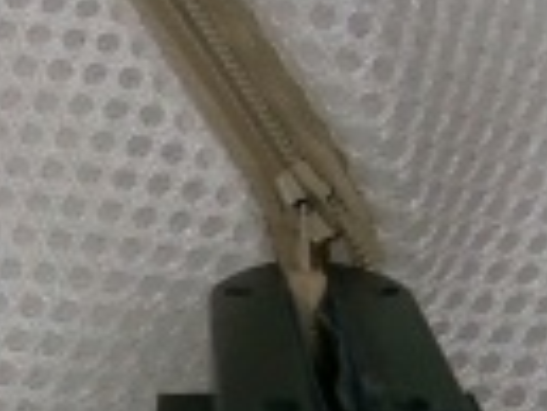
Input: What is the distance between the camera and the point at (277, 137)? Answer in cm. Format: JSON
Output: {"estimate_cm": 12.8}
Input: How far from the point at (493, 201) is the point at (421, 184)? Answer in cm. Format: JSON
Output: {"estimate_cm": 1.1}
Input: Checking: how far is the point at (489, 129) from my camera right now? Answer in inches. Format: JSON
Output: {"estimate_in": 5.3}
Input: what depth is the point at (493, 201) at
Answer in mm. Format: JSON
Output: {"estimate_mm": 135}
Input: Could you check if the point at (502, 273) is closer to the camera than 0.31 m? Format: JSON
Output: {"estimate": true}
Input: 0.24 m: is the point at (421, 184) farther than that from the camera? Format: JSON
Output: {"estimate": false}
